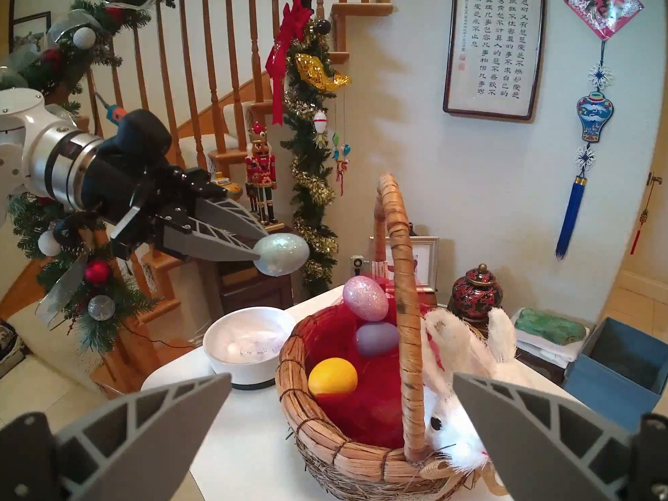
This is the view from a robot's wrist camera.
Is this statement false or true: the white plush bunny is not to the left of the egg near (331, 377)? true
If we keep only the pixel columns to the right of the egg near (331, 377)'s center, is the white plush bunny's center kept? yes
